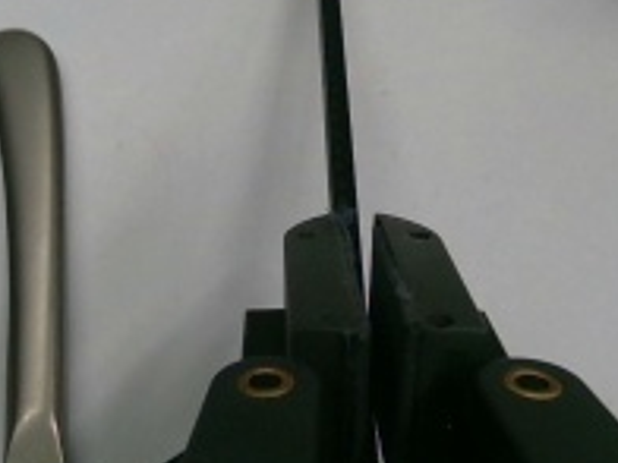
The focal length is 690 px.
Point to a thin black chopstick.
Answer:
[332,74]

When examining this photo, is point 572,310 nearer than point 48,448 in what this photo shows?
No

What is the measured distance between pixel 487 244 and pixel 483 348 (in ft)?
0.316

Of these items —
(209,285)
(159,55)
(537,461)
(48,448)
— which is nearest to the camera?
(537,461)

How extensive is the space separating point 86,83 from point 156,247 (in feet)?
0.179

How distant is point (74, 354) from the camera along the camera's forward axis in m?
0.139

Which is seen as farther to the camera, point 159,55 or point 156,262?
point 159,55

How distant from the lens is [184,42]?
192 millimetres

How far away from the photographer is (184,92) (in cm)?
18.2

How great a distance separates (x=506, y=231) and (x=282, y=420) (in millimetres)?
119

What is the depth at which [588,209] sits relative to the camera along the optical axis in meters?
0.177

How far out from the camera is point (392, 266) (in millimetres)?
89

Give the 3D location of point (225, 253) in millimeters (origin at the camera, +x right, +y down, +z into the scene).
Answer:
(-19, 5, 157)

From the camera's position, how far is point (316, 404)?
0.067 m

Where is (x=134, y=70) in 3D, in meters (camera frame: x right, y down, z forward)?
(-0.047, -0.043, 0.184)

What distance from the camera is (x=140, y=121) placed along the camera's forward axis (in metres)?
0.175

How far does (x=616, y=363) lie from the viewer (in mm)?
154

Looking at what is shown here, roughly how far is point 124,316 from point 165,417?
0.079ft
